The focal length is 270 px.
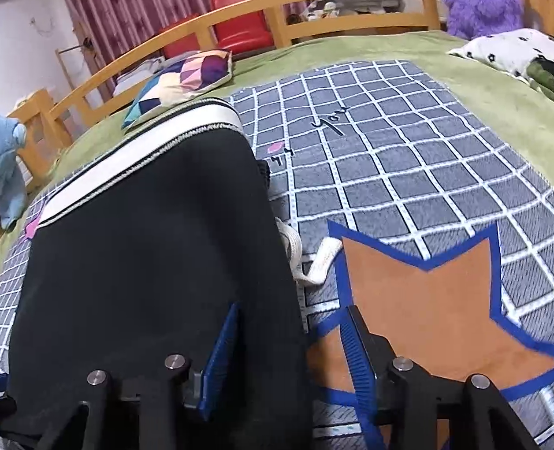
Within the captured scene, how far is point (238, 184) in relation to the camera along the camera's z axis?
0.156 meters

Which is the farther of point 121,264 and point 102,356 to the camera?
point 121,264

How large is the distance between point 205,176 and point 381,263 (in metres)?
0.126

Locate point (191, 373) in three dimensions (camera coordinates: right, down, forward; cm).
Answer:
(-2.6, 4.4, 7.0)

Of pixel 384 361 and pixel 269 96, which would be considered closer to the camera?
pixel 384 361

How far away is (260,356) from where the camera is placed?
100 millimetres

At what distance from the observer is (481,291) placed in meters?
0.129

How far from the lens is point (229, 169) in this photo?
163mm

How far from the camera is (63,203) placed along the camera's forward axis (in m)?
0.208

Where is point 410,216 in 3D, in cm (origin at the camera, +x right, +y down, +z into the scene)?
(10.0, -0.8, 18.8)

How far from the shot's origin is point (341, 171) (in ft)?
0.826

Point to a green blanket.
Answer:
[528, 127]

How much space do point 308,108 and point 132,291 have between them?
1.093 ft

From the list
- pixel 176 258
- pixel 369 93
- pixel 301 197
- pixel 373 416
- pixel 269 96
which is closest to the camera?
pixel 373 416

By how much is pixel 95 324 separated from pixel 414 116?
1.240 feet

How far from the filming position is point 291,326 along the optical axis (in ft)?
0.356

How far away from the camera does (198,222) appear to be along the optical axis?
0.160m

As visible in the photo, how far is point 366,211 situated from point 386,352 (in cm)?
13.9
